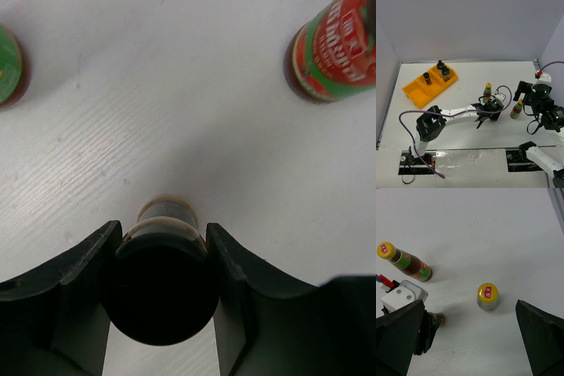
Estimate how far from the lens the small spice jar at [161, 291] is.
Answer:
102 mm
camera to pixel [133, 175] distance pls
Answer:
198 mm
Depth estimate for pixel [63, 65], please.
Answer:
186 mm
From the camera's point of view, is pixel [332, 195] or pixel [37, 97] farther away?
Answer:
pixel [332, 195]
